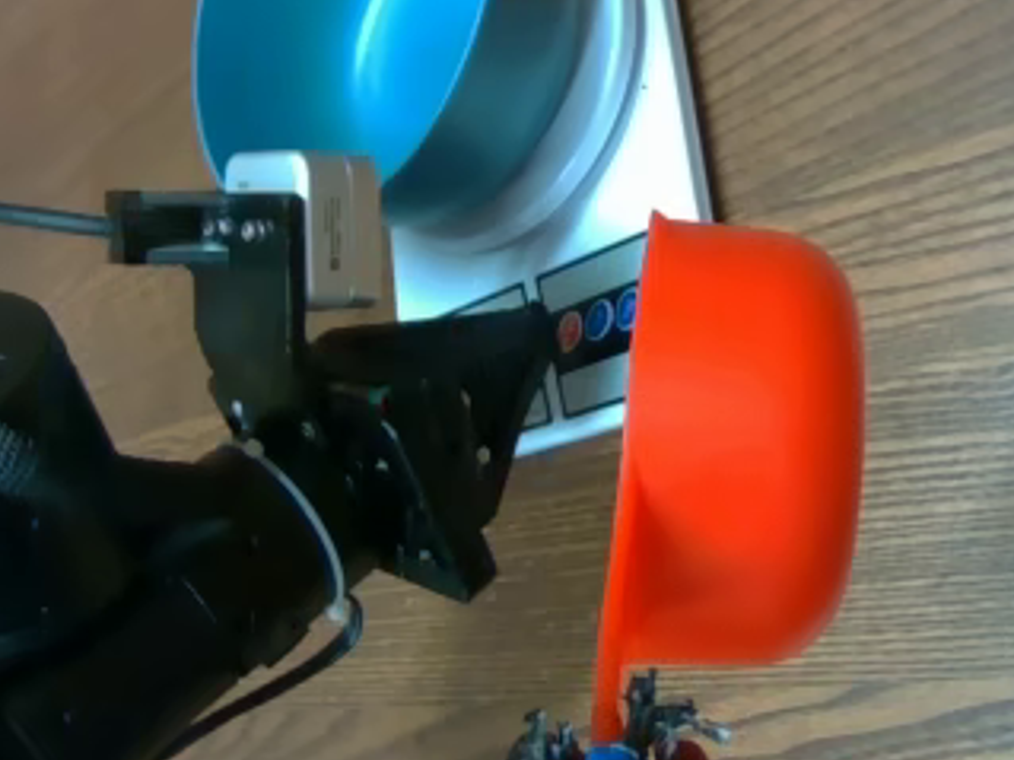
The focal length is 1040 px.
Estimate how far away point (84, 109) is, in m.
0.684
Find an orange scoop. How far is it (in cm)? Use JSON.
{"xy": [745, 449], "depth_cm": 11.2}
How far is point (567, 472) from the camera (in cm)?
40.4
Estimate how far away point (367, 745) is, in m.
0.461
